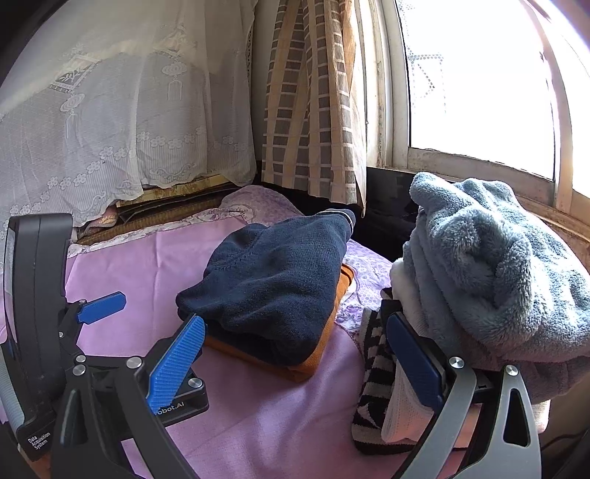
What distance is pixel 195,72 from the camera at (centimeters)?

55.5 cm

Would pixel 297,283 be more than 9 cm from the camera in this shot? Reply YES or NO.

YES

Between pixel 451,121 and pixel 330,280, which is nearer the lens?

pixel 330,280

Along the viewing direction, how far away is pixel 278,404 (centimeters)?

17.7 cm

Report the depth value at pixel 258,234. Give it in centimeters.

31.3 cm

